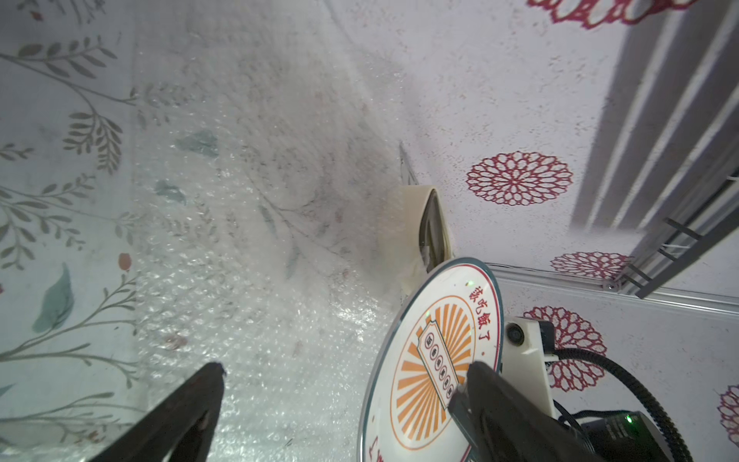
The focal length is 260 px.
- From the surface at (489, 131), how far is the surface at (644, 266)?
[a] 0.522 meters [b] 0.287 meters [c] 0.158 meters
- [a]
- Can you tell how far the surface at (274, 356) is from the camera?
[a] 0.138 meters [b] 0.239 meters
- [b]
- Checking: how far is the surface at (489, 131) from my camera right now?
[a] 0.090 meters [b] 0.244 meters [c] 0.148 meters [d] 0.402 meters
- [d]
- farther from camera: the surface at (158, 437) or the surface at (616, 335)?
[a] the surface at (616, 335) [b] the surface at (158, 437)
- [a]
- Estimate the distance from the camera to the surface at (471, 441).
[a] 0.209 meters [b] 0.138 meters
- [a]
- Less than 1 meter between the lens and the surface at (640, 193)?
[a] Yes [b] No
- [a]
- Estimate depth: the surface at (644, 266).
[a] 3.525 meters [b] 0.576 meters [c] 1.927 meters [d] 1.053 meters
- [b]
